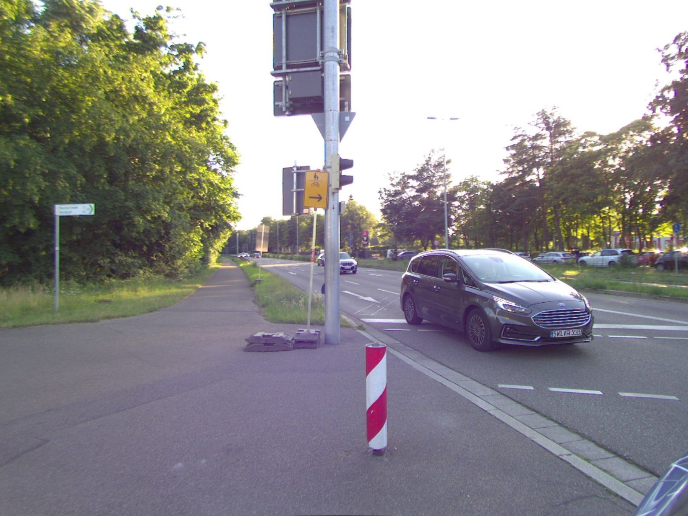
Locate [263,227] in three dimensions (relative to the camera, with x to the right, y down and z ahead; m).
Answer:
(-3.99, -1.47, 21.15)

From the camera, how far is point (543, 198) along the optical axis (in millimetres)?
58203

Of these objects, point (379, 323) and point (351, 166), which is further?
point (379, 323)

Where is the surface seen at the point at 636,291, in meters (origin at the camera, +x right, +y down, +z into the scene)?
(9.65, 1.07, 14.10)

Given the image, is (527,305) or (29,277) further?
(29,277)

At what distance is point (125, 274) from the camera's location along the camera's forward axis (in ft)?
67.1

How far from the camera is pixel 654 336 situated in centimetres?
758

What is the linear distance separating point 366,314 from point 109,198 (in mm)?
10569

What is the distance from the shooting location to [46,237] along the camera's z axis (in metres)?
14.4

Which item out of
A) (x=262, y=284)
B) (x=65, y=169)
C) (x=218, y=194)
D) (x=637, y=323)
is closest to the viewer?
(x=637, y=323)

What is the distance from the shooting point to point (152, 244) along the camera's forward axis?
20.9 metres

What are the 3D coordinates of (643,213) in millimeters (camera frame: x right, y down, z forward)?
(32585, -4655, 46459)

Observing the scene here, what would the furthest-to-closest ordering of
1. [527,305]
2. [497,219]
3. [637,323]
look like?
[497,219], [637,323], [527,305]

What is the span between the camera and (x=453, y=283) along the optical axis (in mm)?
7822

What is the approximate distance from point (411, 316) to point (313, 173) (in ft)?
13.5

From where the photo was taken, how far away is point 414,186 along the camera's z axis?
190 feet

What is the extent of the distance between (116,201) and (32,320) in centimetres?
752

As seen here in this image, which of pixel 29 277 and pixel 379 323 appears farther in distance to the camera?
pixel 29 277

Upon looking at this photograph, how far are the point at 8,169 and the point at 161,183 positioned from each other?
28.9 ft

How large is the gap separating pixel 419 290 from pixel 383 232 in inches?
2532

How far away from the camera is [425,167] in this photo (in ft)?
184

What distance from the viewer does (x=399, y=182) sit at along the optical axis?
56609mm

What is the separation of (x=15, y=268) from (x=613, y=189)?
180ft
